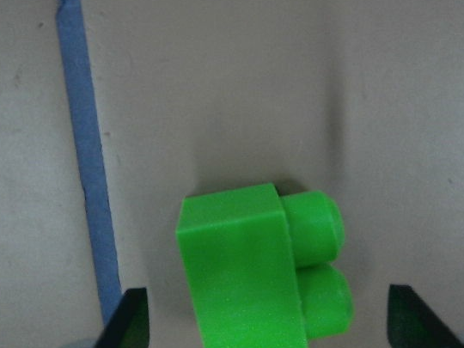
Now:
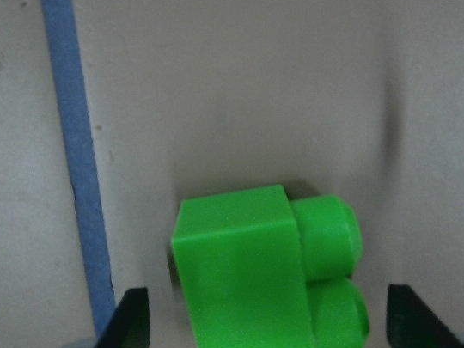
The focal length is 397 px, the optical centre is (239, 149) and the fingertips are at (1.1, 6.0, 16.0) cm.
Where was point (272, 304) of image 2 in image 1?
[266, 288]
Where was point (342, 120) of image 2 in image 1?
[324, 124]
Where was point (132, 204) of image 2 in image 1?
[138, 203]
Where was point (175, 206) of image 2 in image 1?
[177, 204]
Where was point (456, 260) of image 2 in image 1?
[431, 248]
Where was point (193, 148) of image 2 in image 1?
[193, 151]
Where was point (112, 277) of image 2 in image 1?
[120, 271]
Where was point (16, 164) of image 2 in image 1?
[32, 168]
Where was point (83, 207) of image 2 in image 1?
[93, 206]
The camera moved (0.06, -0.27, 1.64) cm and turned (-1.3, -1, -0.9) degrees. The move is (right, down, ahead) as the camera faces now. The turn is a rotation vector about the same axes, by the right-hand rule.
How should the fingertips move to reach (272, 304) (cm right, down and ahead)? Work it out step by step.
Match in image 1: (266, 288)
Lens distortion: small
Corrected for the turn = (266, 288) rotated by (1.3, 1, 0.9) degrees = (271, 279)
Disparity in y = 279 - 304 = -25 px
Pixels from centre = 279 - 149 = 130 px
Depth = (focal length * move down - pixels from centre * move ahead) / disparity = (397 * (-0.27) - 130 * 1.64) / (-25) = (-107.19 - 213.2) / (-25) = -320.39 / (-25) = 12.8 cm
Right of the camera = (x - centre x) * depth / focal length = (272 - 239) * 12.8 / 397 = 1.1 cm
Down from the camera = (y - centre y) * depth / focal length = (304 - 149) * 12.8 / 397 = 5.0 cm
Offset = (right, down, depth) - fingertips = (1.1, 5.0, 12.8) - (1.1, 6.0, 16.0) = (0.0, -1.0, -3.2) cm
Between the fingers? maybe
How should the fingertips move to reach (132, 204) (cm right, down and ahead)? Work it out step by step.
Match in image 1: (138, 203)
Lens distortion: small, but the shift is too small to rely on once the turn is undone
Estimated depth ~ 15.0 cm
Right of the camera = (x - centre x) * depth / focal length = (132 - 239) * 15.0 / 397 = -4.0 cm
Down from the camera = (y - centre y) * depth / focal length = (204 - 149) * 15.0 / 397 = 2.1 cm
Offset = (right, down, depth) - fingertips = (-4.0, 2.1, 15.0) - (1.1, 6.0, 16.0) = (-5.1, -3.9, -1.0) cm
Between the fingers? no
